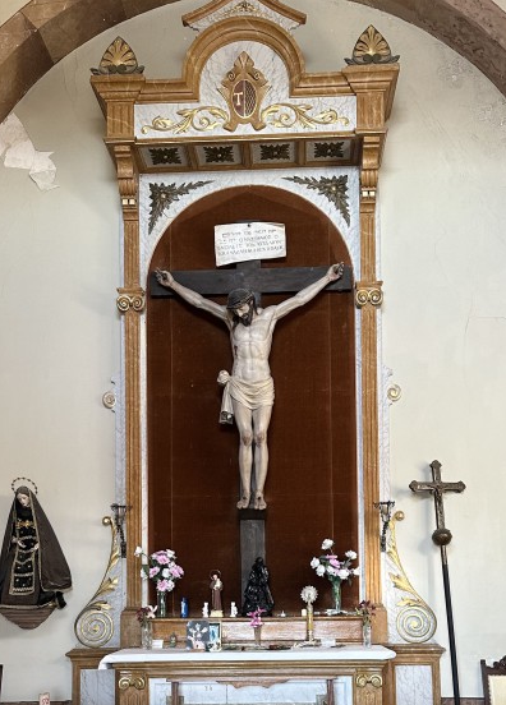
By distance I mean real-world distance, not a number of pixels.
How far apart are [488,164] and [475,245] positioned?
0.62 m

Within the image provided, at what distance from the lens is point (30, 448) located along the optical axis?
7.84 meters

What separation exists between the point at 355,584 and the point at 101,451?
198 centimetres

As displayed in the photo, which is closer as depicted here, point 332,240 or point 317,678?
point 317,678

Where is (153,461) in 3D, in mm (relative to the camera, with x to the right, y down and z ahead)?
(-693, 764, 7831)

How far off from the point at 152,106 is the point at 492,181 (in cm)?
246

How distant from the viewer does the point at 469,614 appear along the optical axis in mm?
7513

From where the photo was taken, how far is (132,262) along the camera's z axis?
7974 millimetres

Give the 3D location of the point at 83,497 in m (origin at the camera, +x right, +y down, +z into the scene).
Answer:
(-1.18, 1.01, 7.77)

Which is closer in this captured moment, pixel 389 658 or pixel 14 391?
pixel 389 658

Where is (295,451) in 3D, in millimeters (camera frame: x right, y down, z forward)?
(299, 691, 7816)

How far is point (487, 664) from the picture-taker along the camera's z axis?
7361 millimetres

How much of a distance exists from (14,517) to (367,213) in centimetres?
322

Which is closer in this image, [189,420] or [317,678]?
[317,678]

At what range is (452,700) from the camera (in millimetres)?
7346

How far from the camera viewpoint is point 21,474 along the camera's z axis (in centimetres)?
781

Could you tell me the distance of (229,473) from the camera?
7.82 meters

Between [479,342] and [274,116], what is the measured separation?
2.10 metres

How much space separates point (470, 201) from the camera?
805cm

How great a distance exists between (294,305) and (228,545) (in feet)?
5.65

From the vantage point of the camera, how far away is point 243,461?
7551mm
